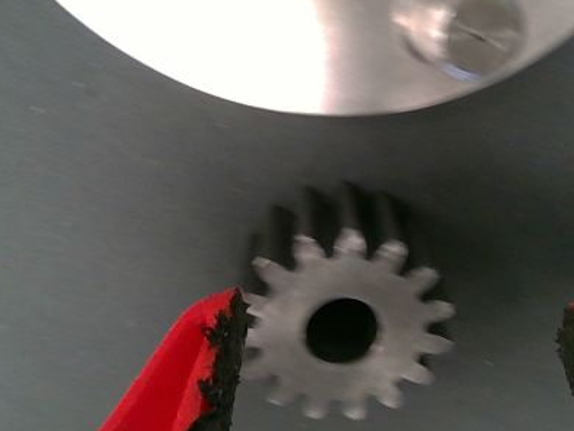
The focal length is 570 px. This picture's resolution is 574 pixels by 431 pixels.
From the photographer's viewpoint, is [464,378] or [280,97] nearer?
[280,97]

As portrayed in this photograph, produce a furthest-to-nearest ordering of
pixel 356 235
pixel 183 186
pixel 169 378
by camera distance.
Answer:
pixel 183 186 → pixel 356 235 → pixel 169 378

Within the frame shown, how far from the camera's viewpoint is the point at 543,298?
132mm

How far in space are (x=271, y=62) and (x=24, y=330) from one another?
0.280ft

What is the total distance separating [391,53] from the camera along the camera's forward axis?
0.103 metres

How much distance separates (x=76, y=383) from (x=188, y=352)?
7.3 cm

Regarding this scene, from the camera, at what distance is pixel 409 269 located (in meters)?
0.104

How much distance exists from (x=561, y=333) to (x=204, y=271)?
0.076 meters

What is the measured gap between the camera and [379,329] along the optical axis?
4.28 inches

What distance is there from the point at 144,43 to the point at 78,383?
0.084m

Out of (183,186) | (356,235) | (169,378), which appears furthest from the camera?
(183,186)

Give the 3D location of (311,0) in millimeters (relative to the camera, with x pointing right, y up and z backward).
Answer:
(4, 38, -99)

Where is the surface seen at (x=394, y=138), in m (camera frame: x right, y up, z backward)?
(0.022, 0.016, -0.117)

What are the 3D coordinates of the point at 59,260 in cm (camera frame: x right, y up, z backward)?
(-4.9, -1.0, -13.0)

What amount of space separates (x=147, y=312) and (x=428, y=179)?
7.0 centimetres

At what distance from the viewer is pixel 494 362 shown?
5.51 inches

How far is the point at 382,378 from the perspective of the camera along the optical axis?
0.368 ft

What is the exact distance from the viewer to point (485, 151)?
118mm

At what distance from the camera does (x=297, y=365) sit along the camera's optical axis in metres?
0.111

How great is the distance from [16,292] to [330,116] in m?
0.080

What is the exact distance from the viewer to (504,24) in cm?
7.6

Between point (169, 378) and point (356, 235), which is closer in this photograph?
point (169, 378)

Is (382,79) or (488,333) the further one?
(488,333)
